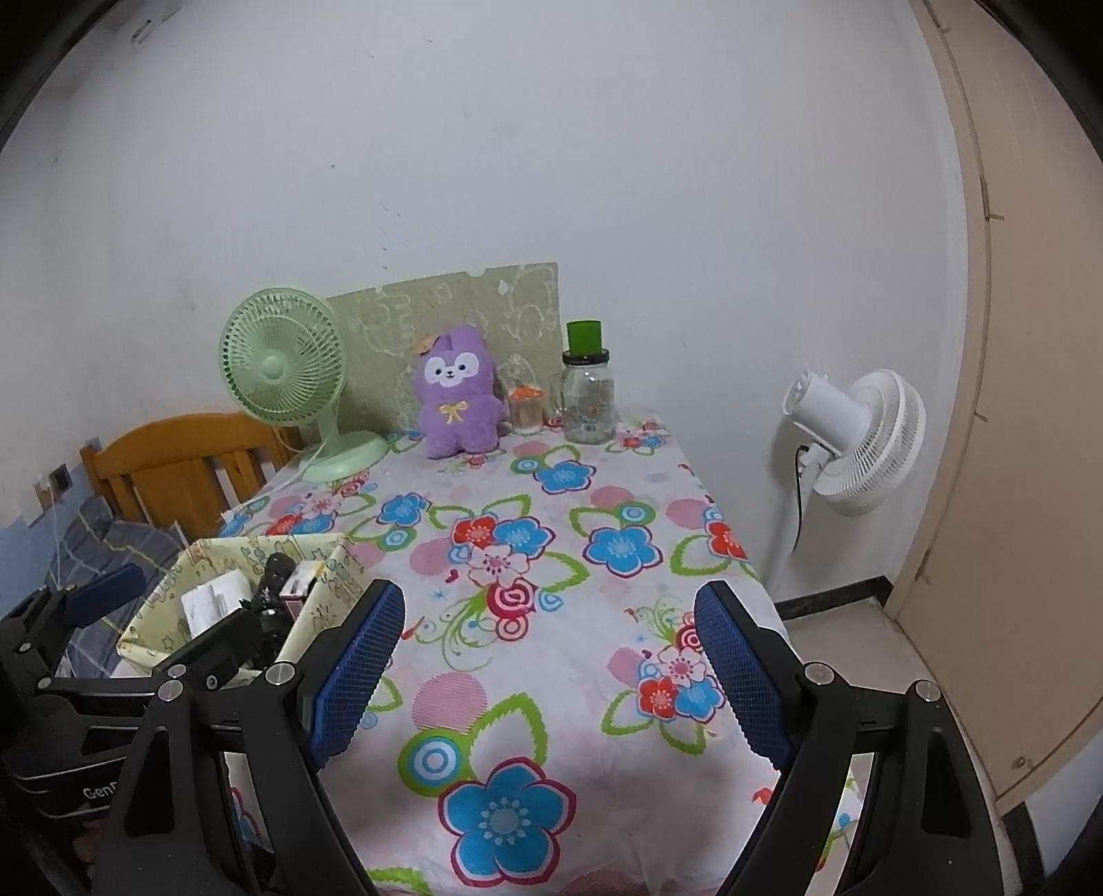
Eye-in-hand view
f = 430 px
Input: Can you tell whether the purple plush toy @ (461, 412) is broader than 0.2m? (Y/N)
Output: N
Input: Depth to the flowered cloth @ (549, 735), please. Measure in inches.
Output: Approx. 9.9in
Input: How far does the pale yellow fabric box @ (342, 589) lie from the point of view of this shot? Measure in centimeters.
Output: Approx. 29.2cm
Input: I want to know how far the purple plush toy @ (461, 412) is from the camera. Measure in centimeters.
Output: Approx. 64.7cm
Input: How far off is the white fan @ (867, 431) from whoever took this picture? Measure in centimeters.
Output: Approx. 58.7cm
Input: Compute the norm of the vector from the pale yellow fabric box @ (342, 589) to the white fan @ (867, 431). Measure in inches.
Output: Approx. 31.2in
